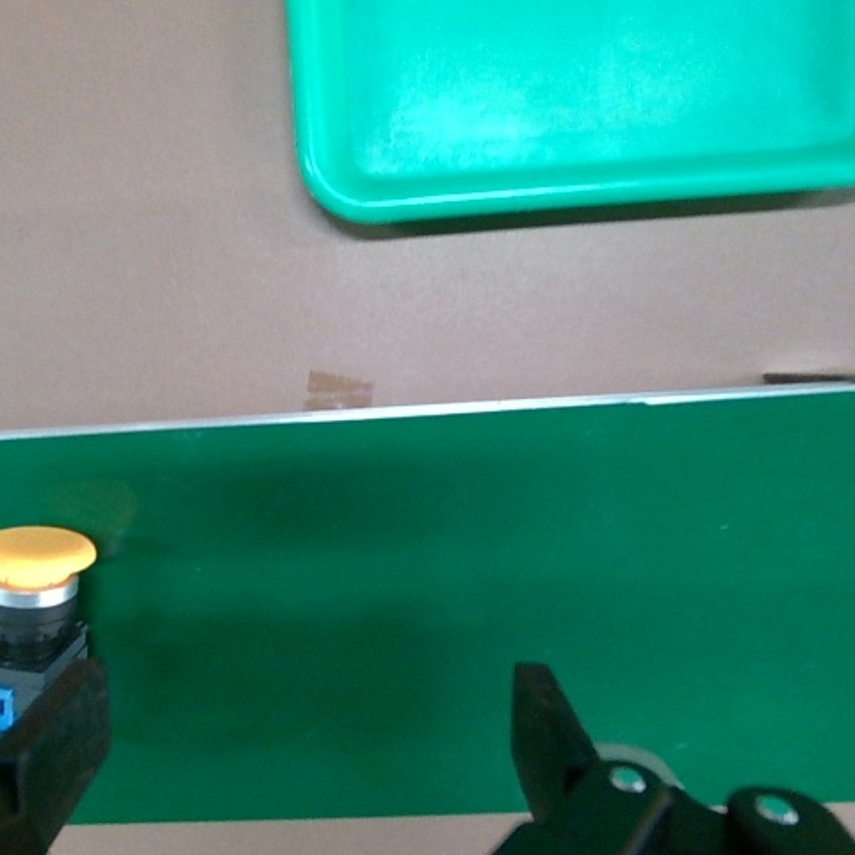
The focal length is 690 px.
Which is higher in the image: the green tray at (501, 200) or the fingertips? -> The green tray at (501, 200) is higher in the image.
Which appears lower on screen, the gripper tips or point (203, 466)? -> In the image, the gripper tips appear lower than point (203, 466).
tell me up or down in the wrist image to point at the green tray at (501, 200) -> Up, in its own frame.
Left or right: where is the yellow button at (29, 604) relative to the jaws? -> For the yellow button at (29, 604), it's left.
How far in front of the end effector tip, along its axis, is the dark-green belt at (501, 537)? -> The dark-green belt at (501, 537): 0.079 m.
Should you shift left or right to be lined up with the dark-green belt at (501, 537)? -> Right, as far as I can tell.
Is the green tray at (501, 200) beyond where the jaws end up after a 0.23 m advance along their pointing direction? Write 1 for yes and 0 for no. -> 0
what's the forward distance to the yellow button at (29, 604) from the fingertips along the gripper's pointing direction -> 0.065 m forward.
